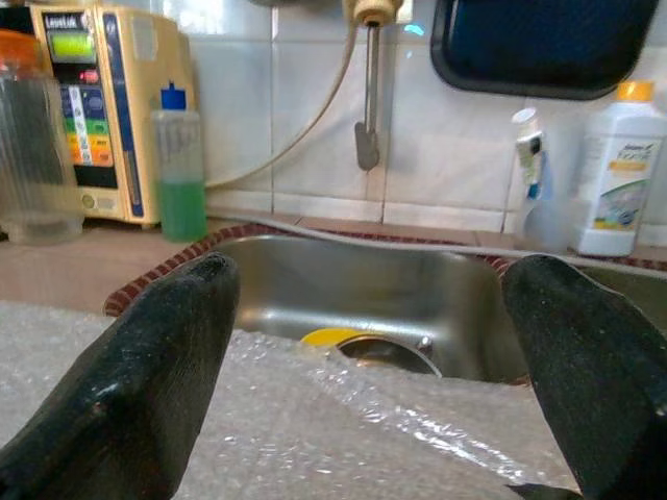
[INFO] the cream appliance distance from viewpoint: 53.7 cm.
[INFO] the spot at column 636, row 79 depth (from camera): 56.4 cm.
[INFO] distance the spot at column 585, row 470 to the spot at column 261, row 219: 62.0 cm.
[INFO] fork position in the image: No fork in view.
